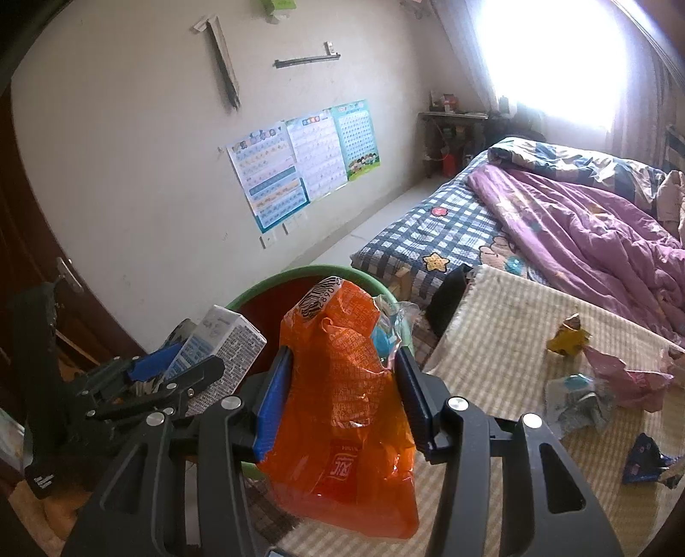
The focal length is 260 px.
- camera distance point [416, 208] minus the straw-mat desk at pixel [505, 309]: 85.5 cm
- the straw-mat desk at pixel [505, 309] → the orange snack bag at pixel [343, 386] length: 27.4 cm
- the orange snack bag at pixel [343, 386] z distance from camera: 10.2 cm
